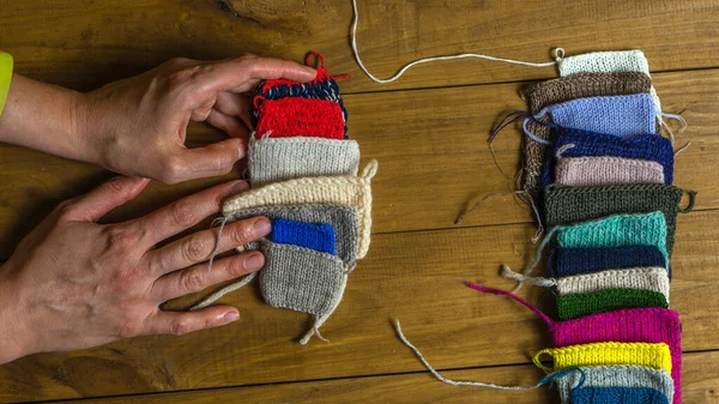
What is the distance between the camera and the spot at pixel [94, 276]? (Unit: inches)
25.0
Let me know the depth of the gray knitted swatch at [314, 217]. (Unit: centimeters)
65.2
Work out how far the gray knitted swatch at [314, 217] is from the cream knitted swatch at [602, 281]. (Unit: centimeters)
18.7
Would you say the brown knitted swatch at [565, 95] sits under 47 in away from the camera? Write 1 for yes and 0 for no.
1
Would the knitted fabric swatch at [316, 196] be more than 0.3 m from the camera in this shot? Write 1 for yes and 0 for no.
1
